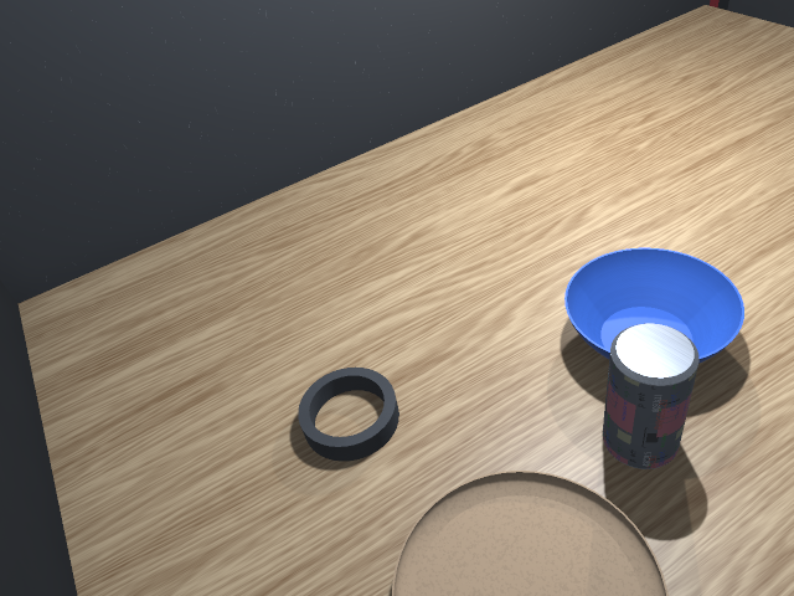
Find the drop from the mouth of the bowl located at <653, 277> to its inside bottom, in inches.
2.0
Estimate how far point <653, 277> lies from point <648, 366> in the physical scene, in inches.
9.1
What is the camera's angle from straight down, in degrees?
48
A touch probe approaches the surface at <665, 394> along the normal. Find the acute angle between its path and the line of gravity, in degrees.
90
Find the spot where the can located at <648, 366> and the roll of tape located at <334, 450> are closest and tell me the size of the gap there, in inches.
7.7
